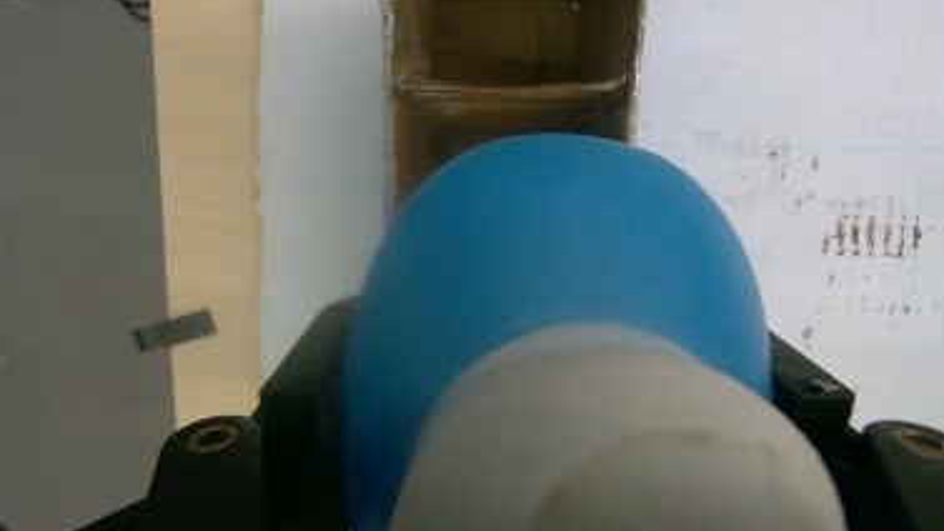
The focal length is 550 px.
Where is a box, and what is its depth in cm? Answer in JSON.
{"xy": [509, 66], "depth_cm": 37.5}
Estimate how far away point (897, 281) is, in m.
0.402
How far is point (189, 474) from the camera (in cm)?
7.2
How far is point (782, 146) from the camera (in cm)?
38.8
